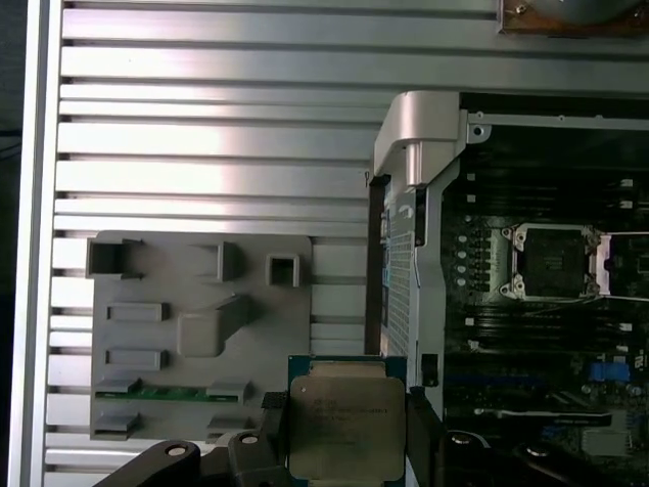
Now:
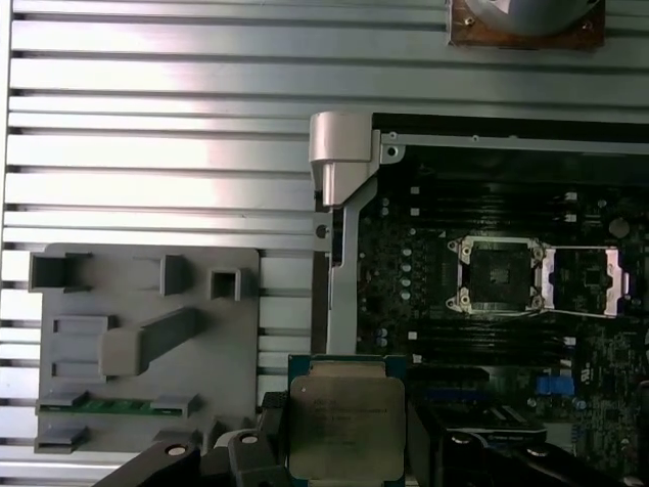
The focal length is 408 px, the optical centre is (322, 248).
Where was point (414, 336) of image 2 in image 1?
[471, 322]
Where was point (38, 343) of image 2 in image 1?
[90, 330]
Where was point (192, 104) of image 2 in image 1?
[241, 92]
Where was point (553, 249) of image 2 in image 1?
[608, 235]
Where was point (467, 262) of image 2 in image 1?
[521, 249]
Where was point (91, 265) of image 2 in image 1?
[142, 252]
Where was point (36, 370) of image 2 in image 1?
[88, 358]
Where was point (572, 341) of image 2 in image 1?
[628, 327]
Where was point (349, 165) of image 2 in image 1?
[435, 144]
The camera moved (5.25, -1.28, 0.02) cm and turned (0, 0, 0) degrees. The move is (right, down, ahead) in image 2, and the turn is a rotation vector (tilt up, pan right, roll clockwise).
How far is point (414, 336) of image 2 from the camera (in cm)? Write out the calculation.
In image 1: (471, 322)
Lens distortion: small
Without the rotation = (471, 322) rotated by (0, 0, 0) degrees = (471, 322)
Disparity in x = 471 - 414 = 57 px
Pixels from centre = 471 - 322 = 149 px
Depth = (focal length × move right - pixels from centre × move ahead) / disparity = (408 × 5.25 - 149 × 0.02) / 57 = (2142 - 2.98) / 57 = 2139.02 / 57 = 37.5 cm
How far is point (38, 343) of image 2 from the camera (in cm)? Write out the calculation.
In image 1: (90, 330)
Lens distortion: small
Without the rotation = (90, 330) rotated by (0, 0, 0) degrees = (90, 330)
Disparity in x = 90 - 38 = 52 px
Pixels from centre = 90 - 322 = -232 px
Depth = (focal length × move right - pixels from centre × move ahead) / disparity = (408 × 5.25 - (-232) × 0.02) / 52 = (2142 - (-4.64)) / 52 = 2146.64 / 52 = 41.3 cm
